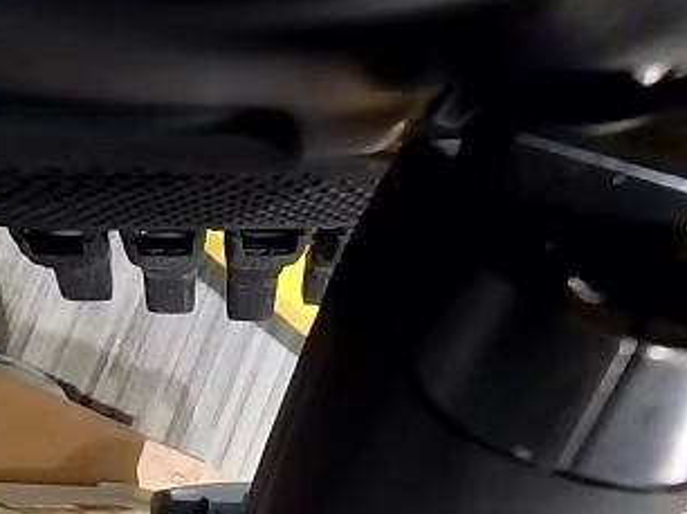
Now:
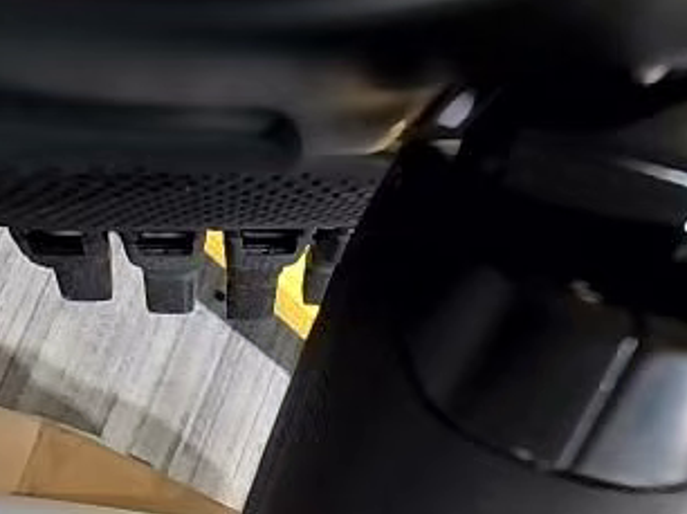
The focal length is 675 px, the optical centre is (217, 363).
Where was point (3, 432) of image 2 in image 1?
out of view
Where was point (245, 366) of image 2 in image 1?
hidden
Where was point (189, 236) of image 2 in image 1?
on the gripper
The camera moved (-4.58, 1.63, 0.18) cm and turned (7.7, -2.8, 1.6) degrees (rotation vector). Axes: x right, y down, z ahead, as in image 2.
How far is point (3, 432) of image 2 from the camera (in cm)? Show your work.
Match in image 1: out of view, so can't triangulate
Estimated depth ~ 53.1 cm
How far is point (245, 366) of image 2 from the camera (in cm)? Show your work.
Match in image 1: hidden, so can't triangulate
Estimated depth ~ 84.0 cm
